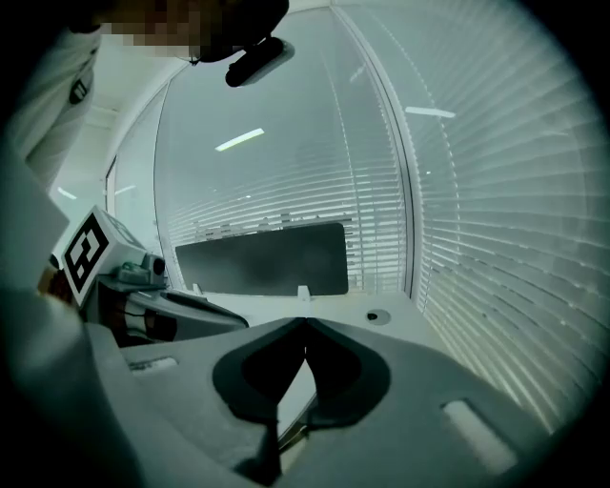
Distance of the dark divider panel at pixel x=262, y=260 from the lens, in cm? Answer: 47.1 cm
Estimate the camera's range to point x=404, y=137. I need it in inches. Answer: 13.1 in
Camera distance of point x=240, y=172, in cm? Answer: 47.6 cm
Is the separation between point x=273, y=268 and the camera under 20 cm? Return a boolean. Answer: false
